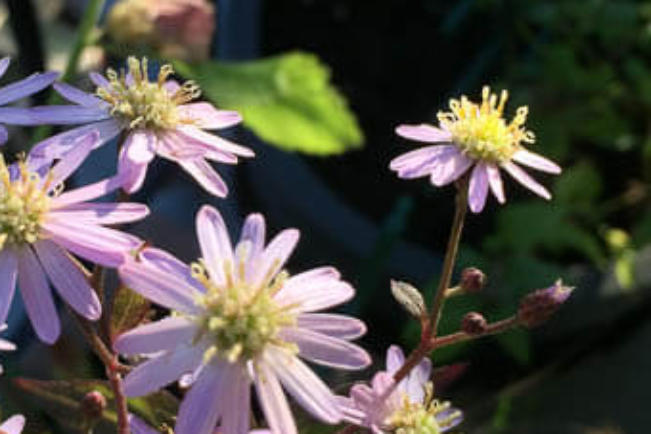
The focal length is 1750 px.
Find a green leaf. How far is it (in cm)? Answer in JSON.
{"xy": [282, 100], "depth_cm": 31.1}
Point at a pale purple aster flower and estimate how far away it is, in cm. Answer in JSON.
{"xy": [240, 335], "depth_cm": 18.4}
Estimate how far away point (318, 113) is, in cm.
31.0
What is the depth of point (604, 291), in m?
0.353
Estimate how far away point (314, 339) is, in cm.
18.8
